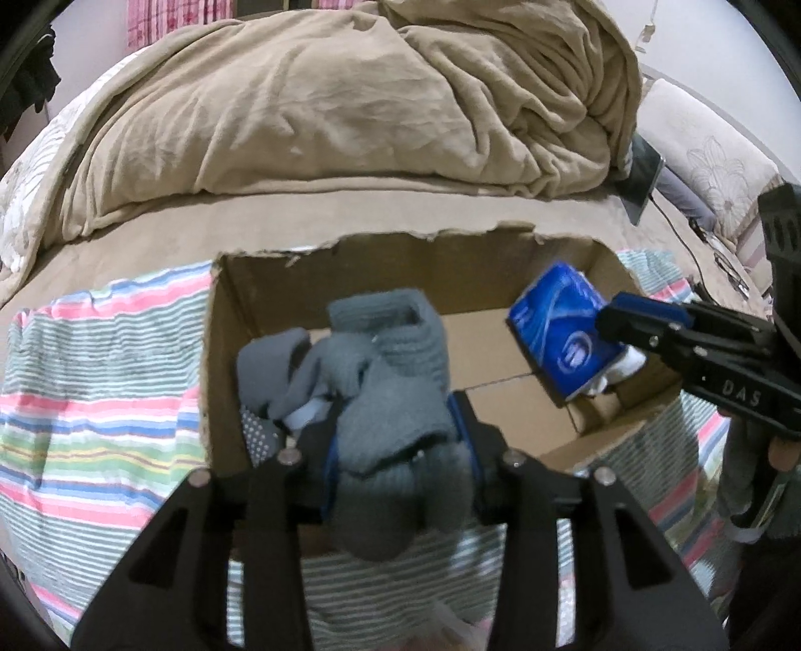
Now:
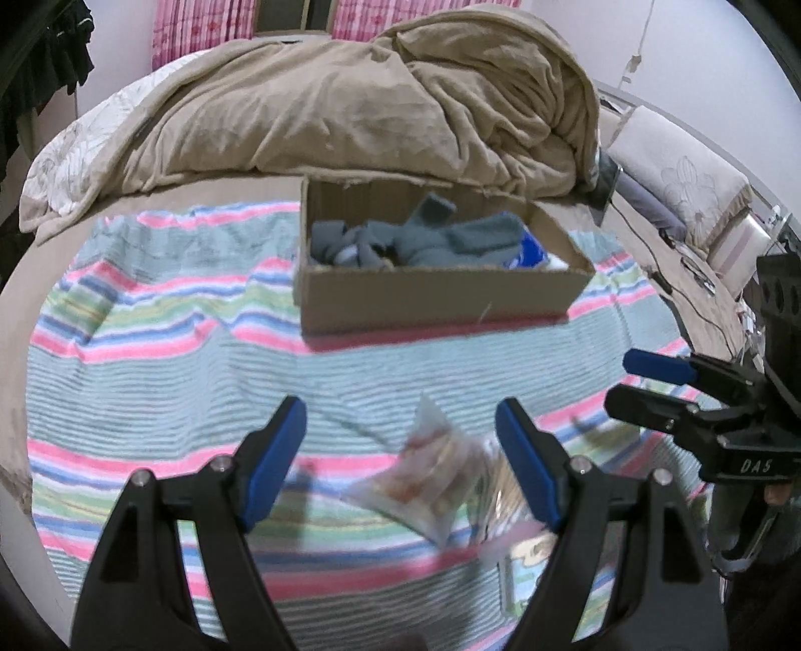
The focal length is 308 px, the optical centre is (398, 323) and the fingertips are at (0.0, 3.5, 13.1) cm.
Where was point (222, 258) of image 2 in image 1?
[149, 368]
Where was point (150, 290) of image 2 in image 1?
[82, 412]
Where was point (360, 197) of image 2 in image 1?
[320, 268]
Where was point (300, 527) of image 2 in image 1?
out of view
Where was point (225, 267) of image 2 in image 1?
[154, 380]
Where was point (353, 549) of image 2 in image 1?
out of view
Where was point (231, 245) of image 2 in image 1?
[157, 345]
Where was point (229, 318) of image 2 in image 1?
[162, 490]
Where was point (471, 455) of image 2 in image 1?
out of view
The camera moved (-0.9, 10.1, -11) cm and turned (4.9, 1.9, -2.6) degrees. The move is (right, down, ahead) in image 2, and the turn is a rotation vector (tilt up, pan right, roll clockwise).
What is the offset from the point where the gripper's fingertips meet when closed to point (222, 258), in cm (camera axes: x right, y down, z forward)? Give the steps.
In image 1: (149, 368)
Lens distortion: too large to triangulate
Depth ≈ 26.3 cm
Right of the camera ≈ -17.3 cm
Down from the camera ≈ -6.4 cm
Offset = (right, down, depth) - fingertips = (-17.3, -6.4, 26.3) - (0.0, 3.5, 13.1) = (-17.3, -9.9, 13.2) cm
If I closed now, would that point be between the fingertips? no
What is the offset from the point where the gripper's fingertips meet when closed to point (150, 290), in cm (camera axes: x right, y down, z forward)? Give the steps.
In image 1: (82, 412)
Lens distortion: too large to triangulate
Depth ≈ 22.4 cm
Right of the camera ≈ -23.9 cm
Down from the camera ≈ -3.2 cm
Offset = (right, down, depth) - fingertips = (-23.9, -3.2, 22.4) - (0.0, 3.5, 13.1) = (-23.9, -6.7, 9.3) cm
If I closed now, would that point be between the fingertips? no
